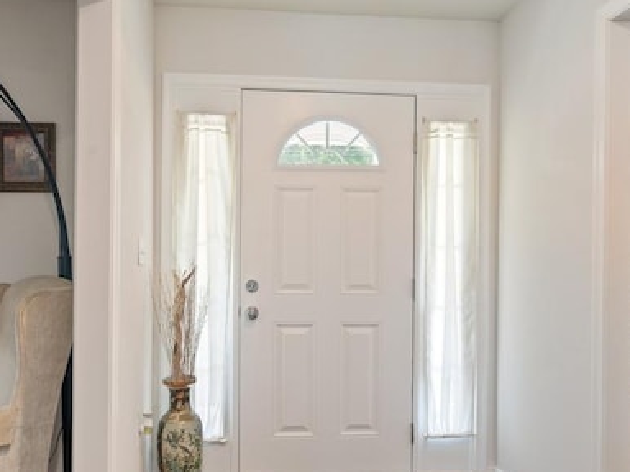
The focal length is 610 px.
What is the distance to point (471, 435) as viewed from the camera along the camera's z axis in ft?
11.2

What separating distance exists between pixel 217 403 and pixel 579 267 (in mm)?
1914

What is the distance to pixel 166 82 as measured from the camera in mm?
3261

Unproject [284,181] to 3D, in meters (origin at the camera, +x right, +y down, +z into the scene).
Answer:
(-0.17, -0.30, 3.36)

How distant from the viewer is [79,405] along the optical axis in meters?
2.13

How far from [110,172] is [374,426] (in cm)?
205

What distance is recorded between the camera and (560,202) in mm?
2786

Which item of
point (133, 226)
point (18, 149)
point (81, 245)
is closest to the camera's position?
point (81, 245)

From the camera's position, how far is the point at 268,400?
3.29 m

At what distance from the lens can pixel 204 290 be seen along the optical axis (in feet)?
10.6

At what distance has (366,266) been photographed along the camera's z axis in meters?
3.41

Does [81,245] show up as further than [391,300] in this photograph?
No

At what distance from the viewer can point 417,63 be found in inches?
137

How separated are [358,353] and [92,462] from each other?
1.64m

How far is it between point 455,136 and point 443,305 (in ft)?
3.10

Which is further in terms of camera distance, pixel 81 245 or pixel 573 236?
pixel 573 236

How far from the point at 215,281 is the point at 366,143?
1.13m

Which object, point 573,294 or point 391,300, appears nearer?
point 573,294

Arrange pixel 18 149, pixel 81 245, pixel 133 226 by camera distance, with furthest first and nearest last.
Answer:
1. pixel 18 149
2. pixel 133 226
3. pixel 81 245

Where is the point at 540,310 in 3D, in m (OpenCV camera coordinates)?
(1.07, 0.36, 2.94)

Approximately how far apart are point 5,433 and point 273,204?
1.73 m

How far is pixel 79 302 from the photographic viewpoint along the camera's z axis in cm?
215

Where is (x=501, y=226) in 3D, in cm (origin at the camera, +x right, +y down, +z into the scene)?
(102, -5, 344)
